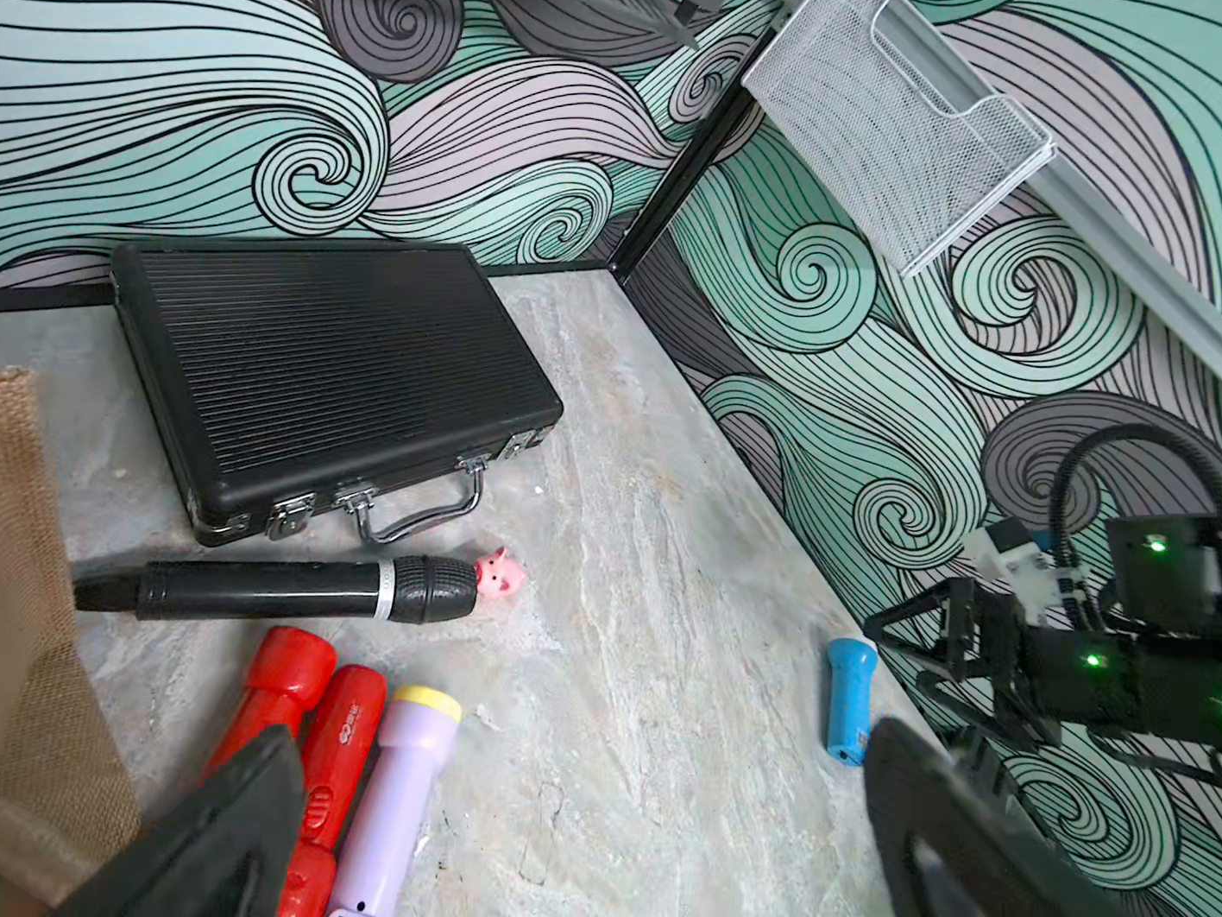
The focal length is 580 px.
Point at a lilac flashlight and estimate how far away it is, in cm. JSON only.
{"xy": [421, 717], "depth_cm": 35.3}
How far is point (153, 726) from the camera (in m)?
0.32
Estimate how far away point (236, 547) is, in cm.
38.7
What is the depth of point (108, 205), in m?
0.42
